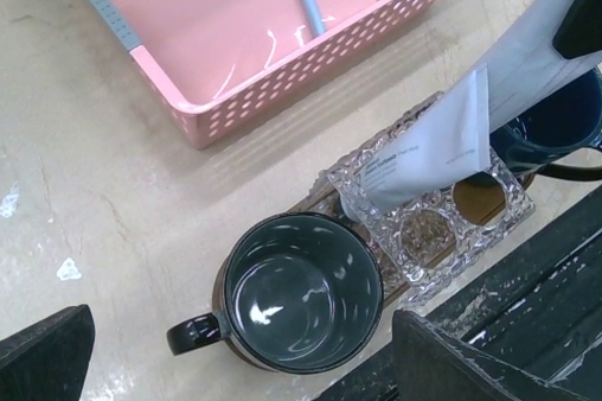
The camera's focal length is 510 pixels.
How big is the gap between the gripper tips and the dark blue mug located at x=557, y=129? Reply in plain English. Straight-line range from the fingertips to the dark blue mug located at x=557, y=129: 33.3 centimetres.
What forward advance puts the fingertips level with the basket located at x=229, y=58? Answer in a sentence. Only counting the approach direction, the basket is forward of the fingertip plane by 32.4 centimetres.
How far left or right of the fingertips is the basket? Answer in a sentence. The left/right gap between the gripper fingers and the basket measures 2.5 centimetres left.
